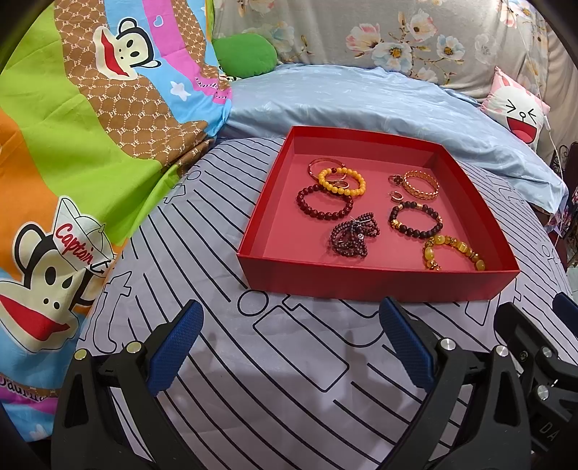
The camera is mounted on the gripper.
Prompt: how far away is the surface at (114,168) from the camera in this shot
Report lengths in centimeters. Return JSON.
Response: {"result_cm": 25.1}

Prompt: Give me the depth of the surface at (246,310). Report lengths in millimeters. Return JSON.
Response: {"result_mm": 168}

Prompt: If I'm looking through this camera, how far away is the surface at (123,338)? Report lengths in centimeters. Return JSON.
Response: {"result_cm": 14.4}

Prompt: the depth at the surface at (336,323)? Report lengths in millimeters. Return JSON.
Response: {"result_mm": 157}

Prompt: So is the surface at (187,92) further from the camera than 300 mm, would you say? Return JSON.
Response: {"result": true}

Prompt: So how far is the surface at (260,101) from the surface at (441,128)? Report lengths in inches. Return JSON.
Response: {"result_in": 16.7}

